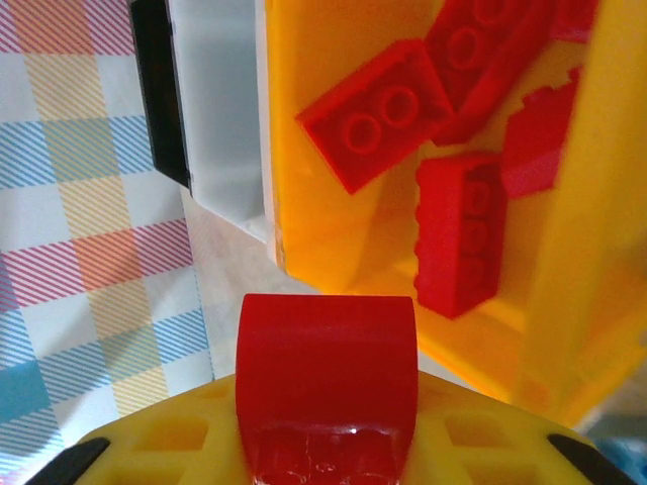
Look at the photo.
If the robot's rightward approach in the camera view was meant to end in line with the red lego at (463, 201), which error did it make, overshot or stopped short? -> stopped short
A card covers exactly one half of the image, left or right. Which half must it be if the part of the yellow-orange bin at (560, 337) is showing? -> left
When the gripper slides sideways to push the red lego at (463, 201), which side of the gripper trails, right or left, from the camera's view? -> left
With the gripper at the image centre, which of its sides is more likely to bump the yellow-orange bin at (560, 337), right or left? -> right
